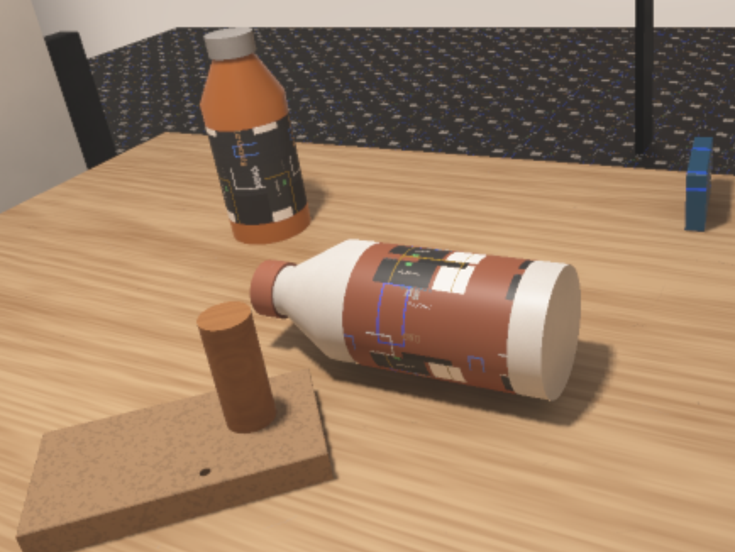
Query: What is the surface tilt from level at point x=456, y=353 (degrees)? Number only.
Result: 86
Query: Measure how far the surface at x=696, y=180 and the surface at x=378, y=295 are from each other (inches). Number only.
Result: 9
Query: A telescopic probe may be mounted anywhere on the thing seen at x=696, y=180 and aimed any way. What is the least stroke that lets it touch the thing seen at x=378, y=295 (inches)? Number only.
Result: 6
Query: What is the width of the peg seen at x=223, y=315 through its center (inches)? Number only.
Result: 1
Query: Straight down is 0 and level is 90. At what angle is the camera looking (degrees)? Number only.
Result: 61
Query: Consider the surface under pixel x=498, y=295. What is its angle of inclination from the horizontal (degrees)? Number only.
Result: 32
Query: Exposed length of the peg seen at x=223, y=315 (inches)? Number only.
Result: 2
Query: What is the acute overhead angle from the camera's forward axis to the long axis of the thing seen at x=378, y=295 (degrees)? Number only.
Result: 56
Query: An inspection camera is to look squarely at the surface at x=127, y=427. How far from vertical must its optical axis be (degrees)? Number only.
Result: 0
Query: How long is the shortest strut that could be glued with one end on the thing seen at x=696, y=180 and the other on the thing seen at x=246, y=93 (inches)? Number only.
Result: 10
